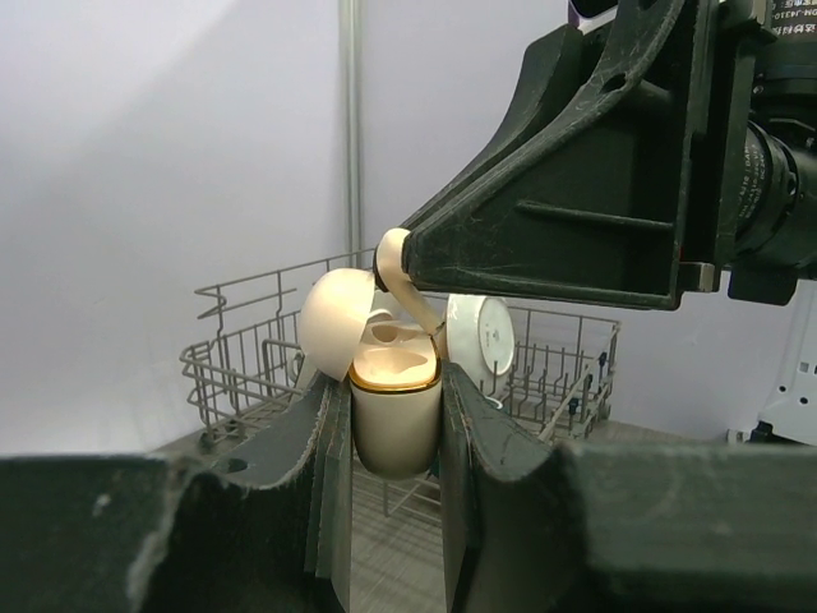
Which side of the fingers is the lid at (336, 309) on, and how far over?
I'd say 13 mm left.
